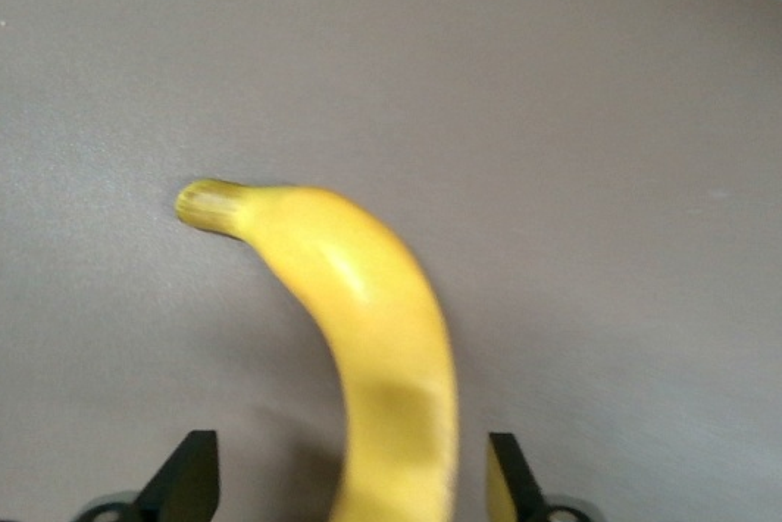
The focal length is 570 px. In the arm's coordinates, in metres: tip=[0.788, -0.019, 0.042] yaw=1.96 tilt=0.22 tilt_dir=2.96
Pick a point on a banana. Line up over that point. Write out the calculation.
Banana: at (344, 265)
Where the gripper would land: (348, 460)
Error right in the picture ~ -0.001 m
Error up in the picture ~ 0.061 m
Picture right, in the arm's axes = (cos(yaw), sin(yaw)) = (cos(1.96), sin(1.96)) = (-0.379, 0.925)
Picture up, in the arm's axes = (-sin(yaw), cos(yaw)) = (-0.925, -0.379)
Move = error right * picture right + error up * picture up = -0.001 * (-0.379, 0.925) + 0.061 * (-0.925, -0.379) = (-0.056, -0.024) m
New position = tip + move = (0.788, -0.019) + (-0.056, -0.024) = (0.732, -0.043) m
Distance to move = sqrt((-0.056)**2 + (-0.024)**2) = 0.061 m
Lined up to begin with (within 0.02 m)? 0.061 >= 0.02, so no
